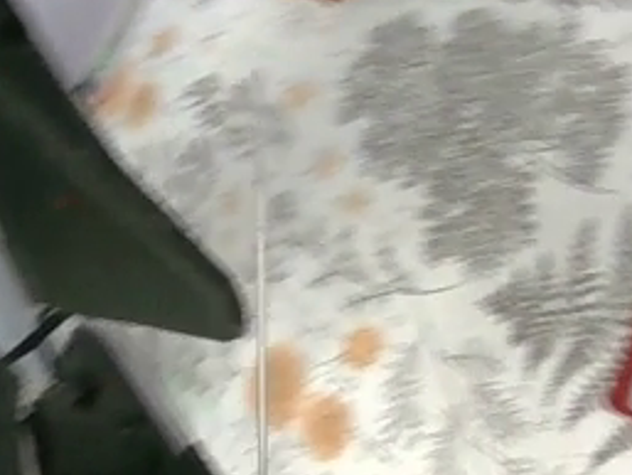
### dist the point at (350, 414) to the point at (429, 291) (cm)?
6.4 cm

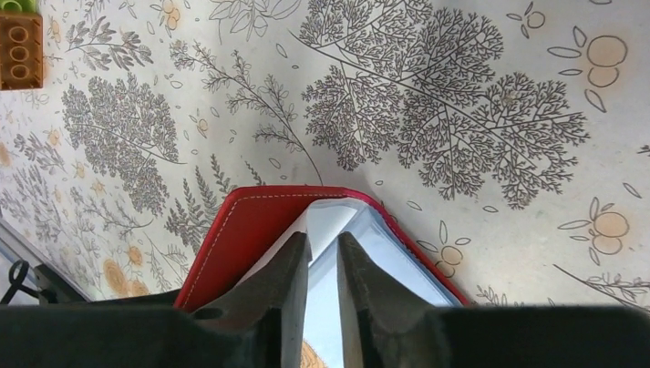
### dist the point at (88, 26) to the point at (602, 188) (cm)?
32.6 cm

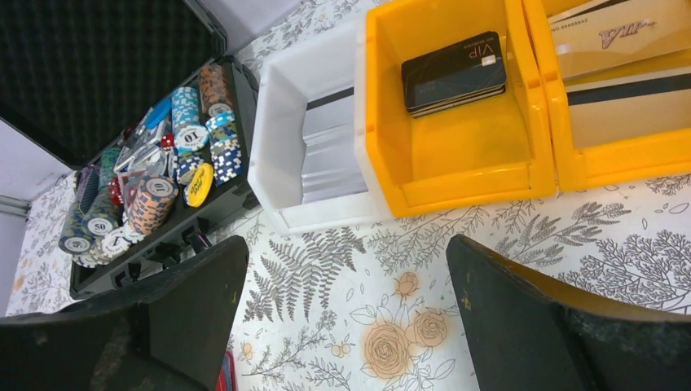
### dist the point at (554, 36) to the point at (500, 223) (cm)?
16.1 cm

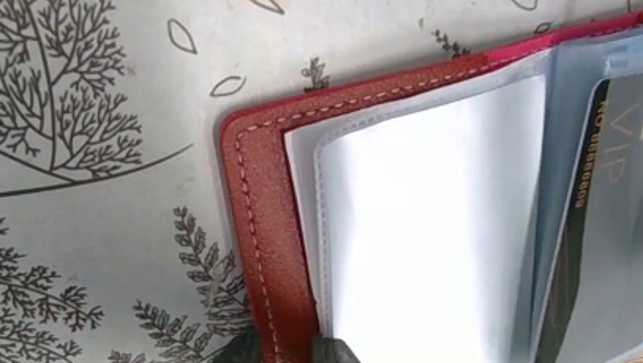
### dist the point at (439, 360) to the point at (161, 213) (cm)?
8.0 cm

